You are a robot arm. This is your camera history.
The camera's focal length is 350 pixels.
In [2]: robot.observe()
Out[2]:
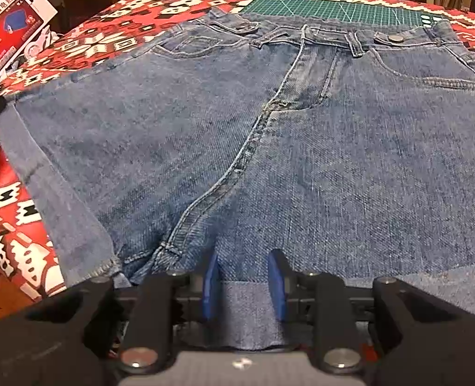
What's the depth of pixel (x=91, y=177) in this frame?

The camera is 9.4 inches from pixel (x=91, y=177).

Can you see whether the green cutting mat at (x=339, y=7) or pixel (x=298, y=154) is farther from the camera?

That would be the green cutting mat at (x=339, y=7).

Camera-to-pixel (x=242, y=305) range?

I'd estimate 6.2 inches.

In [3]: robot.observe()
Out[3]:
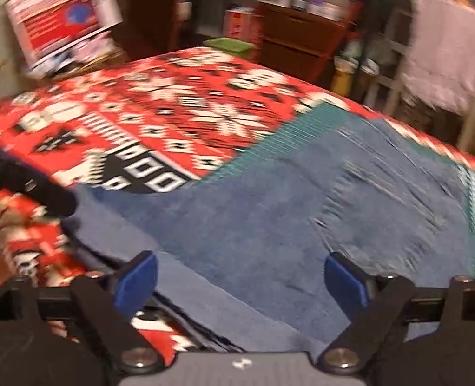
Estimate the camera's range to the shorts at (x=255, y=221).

Roughly 11.2 inches from the viewpoint.

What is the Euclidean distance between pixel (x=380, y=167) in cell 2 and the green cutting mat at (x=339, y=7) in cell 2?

Straight line: 13.2 inches.

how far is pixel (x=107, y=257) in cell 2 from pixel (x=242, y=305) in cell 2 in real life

It comes to 3.3 inches.

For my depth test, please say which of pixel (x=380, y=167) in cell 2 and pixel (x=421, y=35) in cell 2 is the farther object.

Looks like pixel (x=421, y=35) in cell 2.

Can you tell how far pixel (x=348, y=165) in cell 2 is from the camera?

Somewhere near 8.2 inches.

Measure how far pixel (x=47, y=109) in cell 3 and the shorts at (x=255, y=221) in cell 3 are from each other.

Approximately 13.1 inches.

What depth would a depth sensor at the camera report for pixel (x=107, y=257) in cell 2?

It's 7.3 inches away.

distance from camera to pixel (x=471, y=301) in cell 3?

That's 2.9 inches.

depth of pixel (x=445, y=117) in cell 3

55.6 inches, roughly.

